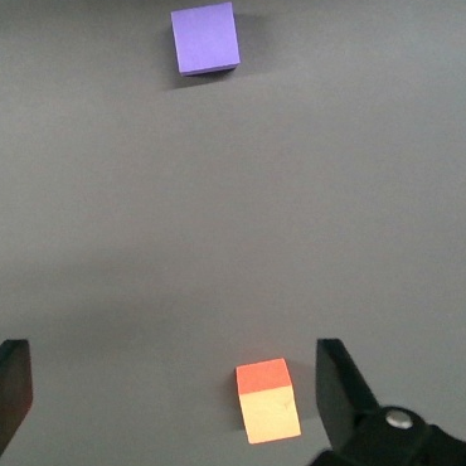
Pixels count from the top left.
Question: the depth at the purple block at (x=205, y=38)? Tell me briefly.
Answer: Maybe 18.8 inches.

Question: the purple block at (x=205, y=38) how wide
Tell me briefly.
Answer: 2.4 inches

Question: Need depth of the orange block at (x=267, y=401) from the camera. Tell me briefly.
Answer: Around 21.2 inches.

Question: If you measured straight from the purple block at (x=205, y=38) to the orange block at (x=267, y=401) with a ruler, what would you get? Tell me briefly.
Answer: Close to 15.6 inches.

